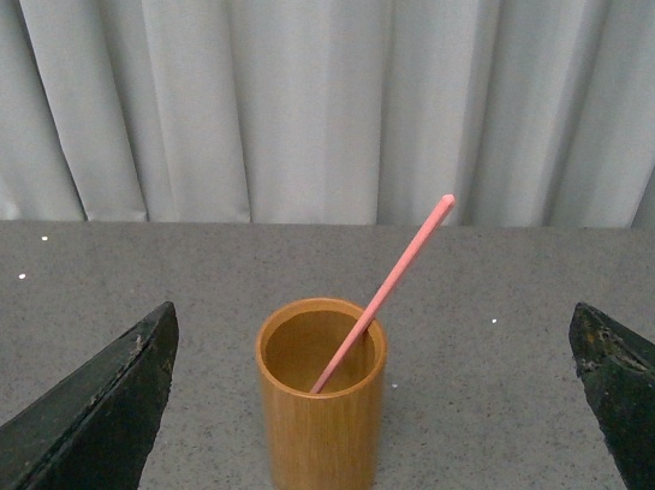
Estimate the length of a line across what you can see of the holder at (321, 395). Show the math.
Real size: about 7.0 cm
Edges: (262, 393), (381, 393)
Size in the image = 381 - 262 = 119 px
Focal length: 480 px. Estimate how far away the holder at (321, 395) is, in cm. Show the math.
Depth = focal length * real size / size in the image = 480 * 7.0 / 119 = 28.2 cm
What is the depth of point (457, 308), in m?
0.503
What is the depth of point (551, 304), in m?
0.507
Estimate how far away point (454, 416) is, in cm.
39.4
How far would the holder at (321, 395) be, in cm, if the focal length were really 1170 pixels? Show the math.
Depth = focal length * real size / size in the image = 1170 * 7.0 / 119 = 68.8 cm
